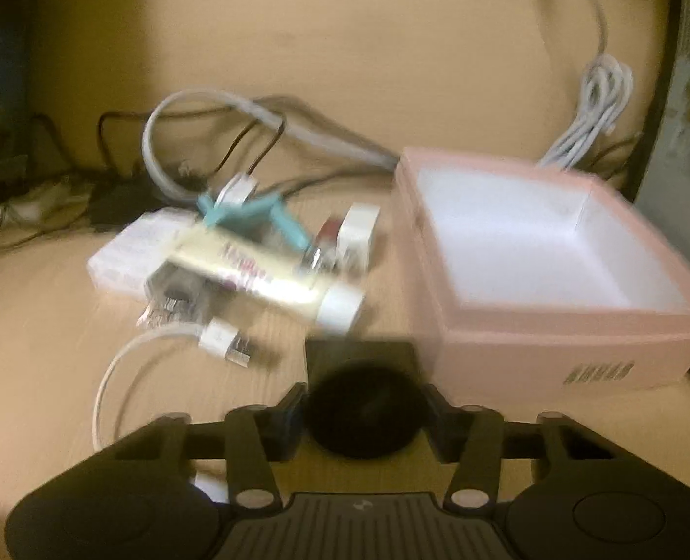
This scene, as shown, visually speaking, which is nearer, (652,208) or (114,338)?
(114,338)

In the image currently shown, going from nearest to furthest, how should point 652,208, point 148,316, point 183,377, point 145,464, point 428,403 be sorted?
point 145,464, point 428,403, point 183,377, point 148,316, point 652,208

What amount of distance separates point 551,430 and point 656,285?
20.6cm

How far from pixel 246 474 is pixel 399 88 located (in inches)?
13.29

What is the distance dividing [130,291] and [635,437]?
0.308 meters

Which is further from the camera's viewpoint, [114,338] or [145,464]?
[114,338]

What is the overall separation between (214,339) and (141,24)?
339 millimetres

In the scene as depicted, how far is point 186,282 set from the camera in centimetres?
21.0

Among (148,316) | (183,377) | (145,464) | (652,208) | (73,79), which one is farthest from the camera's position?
(73,79)

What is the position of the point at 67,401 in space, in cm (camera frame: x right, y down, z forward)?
(-13.8, 5.8, 13.9)

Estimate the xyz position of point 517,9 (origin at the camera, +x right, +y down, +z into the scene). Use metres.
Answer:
(0.160, -0.260, 0.254)

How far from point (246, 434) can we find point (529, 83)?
37.7 centimetres

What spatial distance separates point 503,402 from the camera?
165mm

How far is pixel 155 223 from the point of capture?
0.756 feet

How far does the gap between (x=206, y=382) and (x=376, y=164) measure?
263mm

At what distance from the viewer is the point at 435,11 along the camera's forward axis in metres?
0.266

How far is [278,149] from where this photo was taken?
1.152 feet

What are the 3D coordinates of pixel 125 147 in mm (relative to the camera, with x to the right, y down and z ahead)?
(-246, -152, 346)

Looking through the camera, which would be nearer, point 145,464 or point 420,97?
point 145,464

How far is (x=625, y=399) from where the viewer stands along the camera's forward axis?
162 mm

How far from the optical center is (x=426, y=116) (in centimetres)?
32.6

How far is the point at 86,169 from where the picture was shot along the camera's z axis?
33.0cm

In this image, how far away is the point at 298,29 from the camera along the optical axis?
0.926 feet
